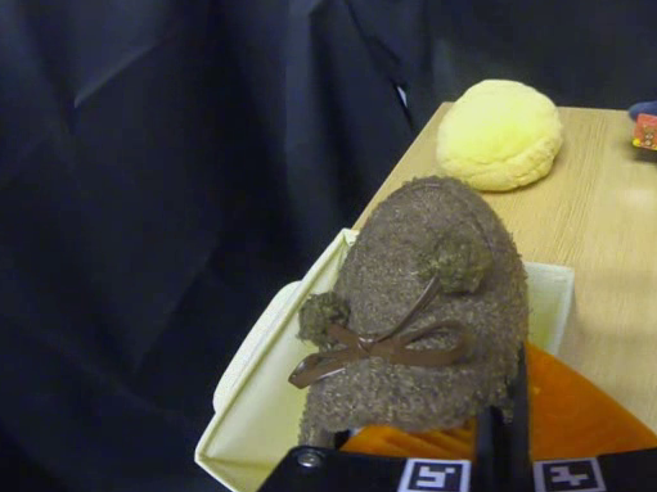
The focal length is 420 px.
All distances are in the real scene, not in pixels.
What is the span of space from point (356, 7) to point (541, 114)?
0.548m

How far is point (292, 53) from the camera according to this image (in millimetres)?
783

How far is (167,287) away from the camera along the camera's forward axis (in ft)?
2.410

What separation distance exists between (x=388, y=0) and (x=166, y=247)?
0.702 meters

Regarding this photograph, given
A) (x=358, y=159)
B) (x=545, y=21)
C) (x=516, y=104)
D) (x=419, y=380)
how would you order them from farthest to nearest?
(x=358, y=159) > (x=545, y=21) > (x=516, y=104) > (x=419, y=380)

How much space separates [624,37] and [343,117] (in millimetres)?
621

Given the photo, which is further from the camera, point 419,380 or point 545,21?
point 545,21

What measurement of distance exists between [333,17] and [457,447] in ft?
2.901

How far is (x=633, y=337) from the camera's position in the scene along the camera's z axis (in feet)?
1.044

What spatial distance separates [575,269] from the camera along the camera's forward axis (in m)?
0.395

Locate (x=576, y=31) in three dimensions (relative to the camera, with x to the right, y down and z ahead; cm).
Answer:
(39.0, -41.7, 52.9)

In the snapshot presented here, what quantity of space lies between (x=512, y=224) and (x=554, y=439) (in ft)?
1.434

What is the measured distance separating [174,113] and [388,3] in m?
0.507

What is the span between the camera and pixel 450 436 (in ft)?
0.311

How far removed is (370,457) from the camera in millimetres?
81

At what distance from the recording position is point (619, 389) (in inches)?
11.73

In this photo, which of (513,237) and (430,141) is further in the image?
(430,141)

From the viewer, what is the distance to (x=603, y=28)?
1.593ft

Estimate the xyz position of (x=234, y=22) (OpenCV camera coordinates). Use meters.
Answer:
(-0.230, -0.470, 0.721)

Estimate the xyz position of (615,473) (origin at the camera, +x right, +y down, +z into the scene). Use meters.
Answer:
(0.047, 0.055, 0.058)

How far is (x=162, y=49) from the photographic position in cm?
61.7

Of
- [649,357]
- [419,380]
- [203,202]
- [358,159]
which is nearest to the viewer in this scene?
[419,380]

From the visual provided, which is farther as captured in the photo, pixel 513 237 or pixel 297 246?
pixel 297 246
